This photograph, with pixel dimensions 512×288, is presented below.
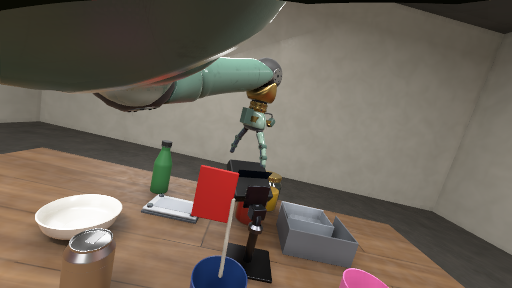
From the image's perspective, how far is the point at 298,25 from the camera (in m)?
3.94

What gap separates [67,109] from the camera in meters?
4.13

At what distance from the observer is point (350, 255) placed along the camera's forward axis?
1.795ft

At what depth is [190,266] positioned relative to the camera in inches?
17.05

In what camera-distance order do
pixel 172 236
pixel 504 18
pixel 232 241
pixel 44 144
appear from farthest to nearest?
pixel 504 18 → pixel 44 144 → pixel 232 241 → pixel 172 236

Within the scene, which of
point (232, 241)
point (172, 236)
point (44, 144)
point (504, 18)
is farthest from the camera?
point (504, 18)

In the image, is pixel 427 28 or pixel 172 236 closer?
pixel 172 236

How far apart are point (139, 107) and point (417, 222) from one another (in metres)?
4.87

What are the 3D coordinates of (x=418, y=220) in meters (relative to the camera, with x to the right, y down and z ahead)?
(3.115, 1.467, 3.759)

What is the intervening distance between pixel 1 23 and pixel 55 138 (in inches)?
190.37

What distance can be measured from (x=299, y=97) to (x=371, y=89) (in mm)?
1536

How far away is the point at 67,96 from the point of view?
13.407ft

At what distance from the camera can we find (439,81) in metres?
4.16

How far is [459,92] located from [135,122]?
696.3 cm

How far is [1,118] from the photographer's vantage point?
351.2 cm

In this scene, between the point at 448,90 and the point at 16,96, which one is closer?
the point at 16,96

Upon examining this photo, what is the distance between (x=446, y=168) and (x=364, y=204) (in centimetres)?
232.8

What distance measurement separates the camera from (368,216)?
3349mm

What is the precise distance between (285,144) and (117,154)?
317.9 centimetres

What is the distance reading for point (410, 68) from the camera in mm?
4105

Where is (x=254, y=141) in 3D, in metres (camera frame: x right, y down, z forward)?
(-0.033, -0.055, 4.297)

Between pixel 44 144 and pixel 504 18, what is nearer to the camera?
pixel 44 144

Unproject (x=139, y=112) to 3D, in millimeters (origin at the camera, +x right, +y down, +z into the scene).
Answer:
(-2472, -668, 4161)
